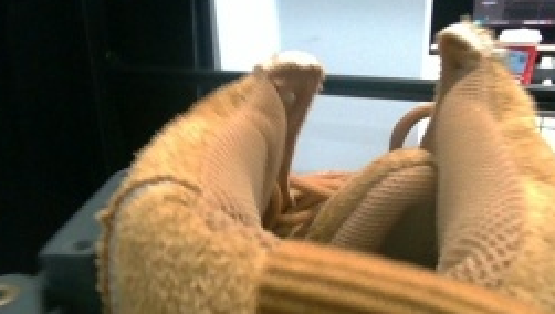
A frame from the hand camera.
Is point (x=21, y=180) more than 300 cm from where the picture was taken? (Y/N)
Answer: N
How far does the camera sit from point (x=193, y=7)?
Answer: Close to 126 cm.
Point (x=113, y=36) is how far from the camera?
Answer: I'd estimate 136 cm.
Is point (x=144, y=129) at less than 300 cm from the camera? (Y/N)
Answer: Y
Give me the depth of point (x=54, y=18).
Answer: Point (x=54, y=18) sits about 130 cm away.
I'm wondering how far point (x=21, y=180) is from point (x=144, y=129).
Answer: About 35 cm.
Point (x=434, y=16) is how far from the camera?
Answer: The camera is 140 cm from point (x=434, y=16).
